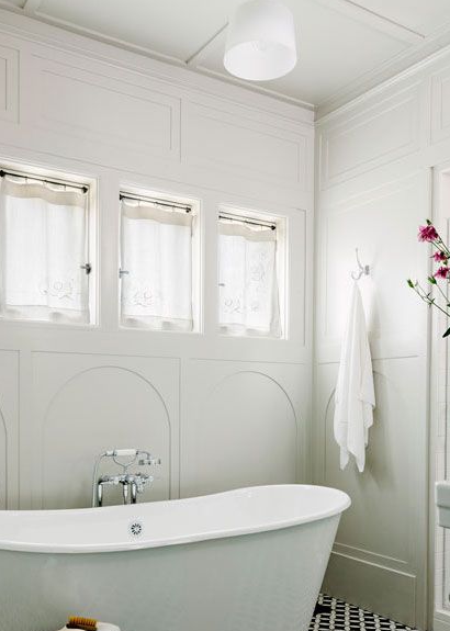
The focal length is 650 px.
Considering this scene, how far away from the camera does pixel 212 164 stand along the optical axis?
3760 millimetres

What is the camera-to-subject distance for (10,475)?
9.74 feet

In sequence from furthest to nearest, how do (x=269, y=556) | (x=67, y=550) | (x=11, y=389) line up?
(x=11, y=389) → (x=269, y=556) → (x=67, y=550)

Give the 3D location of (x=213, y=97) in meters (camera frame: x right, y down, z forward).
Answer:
(-0.07, -1.24, 3.79)

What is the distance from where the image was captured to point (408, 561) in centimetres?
331

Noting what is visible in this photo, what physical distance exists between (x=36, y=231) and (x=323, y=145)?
6.18 feet

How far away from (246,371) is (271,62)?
1.73 m

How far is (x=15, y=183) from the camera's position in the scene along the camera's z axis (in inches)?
127

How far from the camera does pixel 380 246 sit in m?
3.67

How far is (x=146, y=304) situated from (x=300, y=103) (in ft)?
5.30

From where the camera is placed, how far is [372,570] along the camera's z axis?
11.5ft

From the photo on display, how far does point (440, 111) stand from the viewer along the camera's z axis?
133 inches

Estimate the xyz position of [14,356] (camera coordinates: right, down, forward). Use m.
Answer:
(-0.99, 0.19, 3.03)

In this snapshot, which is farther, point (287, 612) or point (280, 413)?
point (280, 413)

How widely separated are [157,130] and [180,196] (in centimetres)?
37

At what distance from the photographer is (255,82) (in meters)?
3.84

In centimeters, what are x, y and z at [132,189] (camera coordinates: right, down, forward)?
(-50, -67, 352)

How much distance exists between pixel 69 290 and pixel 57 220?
36 centimetres

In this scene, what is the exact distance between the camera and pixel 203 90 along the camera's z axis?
376 cm

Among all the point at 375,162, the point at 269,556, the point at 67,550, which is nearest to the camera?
the point at 67,550

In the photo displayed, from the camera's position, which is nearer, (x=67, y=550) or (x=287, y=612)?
(x=67, y=550)

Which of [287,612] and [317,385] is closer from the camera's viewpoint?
[287,612]

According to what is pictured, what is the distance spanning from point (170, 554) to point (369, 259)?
6.99 feet
